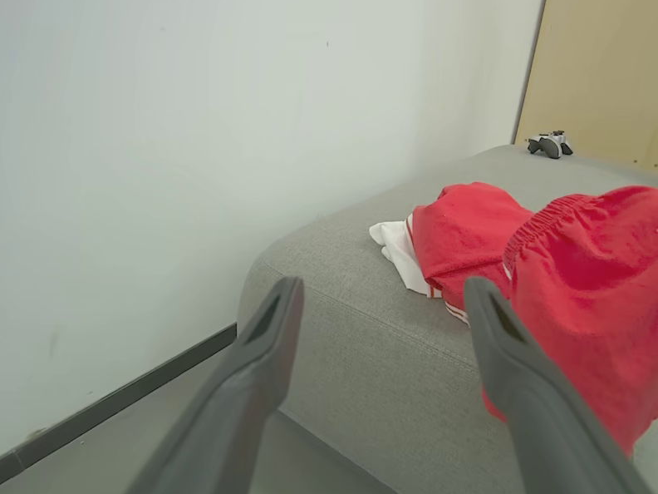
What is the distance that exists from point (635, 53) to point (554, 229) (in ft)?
6.28

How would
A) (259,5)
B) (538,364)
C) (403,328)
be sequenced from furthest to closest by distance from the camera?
(259,5), (403,328), (538,364)

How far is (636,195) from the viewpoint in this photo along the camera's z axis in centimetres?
22.7

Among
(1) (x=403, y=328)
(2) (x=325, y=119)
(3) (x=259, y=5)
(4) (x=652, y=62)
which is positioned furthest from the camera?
(4) (x=652, y=62)

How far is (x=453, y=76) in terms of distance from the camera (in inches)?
52.24

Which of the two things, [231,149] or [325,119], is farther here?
[325,119]

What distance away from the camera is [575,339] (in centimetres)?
19.5

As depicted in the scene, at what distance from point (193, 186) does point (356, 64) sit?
48.8cm

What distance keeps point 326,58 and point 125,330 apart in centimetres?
67.0

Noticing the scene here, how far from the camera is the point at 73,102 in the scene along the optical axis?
591mm

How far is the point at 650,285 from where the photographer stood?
7.44 inches

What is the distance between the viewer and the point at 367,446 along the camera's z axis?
51.8 cm

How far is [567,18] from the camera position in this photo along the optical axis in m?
1.62

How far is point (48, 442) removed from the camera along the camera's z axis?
0.72m

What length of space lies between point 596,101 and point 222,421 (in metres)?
2.16

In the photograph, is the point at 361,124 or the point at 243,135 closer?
the point at 243,135

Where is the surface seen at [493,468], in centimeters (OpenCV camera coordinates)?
(16.7, 22.8, 39.8)

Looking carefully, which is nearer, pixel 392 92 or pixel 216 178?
pixel 216 178

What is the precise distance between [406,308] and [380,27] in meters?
0.80

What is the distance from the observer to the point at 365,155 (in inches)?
43.70

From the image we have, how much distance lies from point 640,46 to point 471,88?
2.712 ft

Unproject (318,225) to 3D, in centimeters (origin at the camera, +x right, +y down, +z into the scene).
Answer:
(-1.4, -3.3, 67.3)

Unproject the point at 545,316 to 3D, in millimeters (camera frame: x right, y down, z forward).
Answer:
(120, 39, 211)
